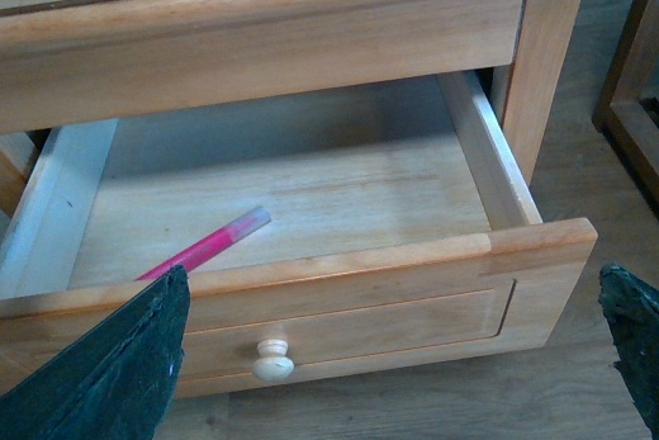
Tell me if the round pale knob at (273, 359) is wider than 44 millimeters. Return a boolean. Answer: false
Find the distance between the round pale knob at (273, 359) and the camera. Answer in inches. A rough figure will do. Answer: 12 inches
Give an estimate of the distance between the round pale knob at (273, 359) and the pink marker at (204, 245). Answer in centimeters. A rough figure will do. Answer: 13 centimeters
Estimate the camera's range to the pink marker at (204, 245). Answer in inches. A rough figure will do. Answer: 16 inches
